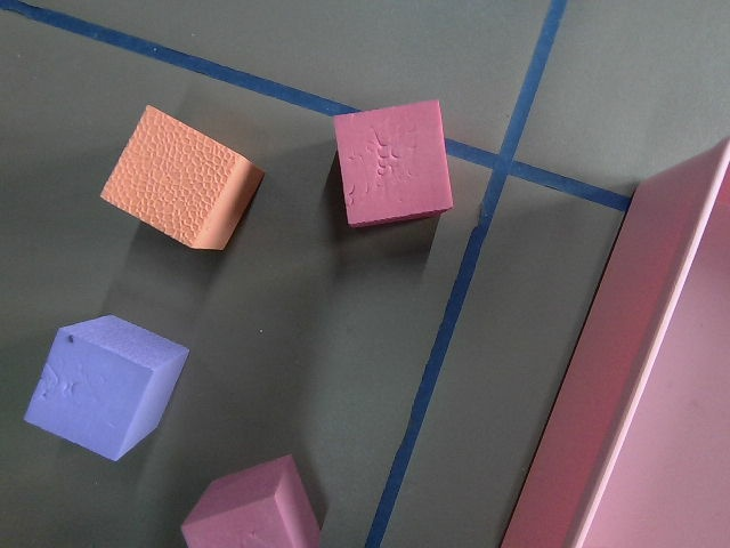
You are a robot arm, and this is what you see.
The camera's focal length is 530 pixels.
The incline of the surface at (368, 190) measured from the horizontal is 2°.
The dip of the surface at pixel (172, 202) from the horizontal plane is 3°.
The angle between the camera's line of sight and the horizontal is 87°.
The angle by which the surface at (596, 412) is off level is 86°.
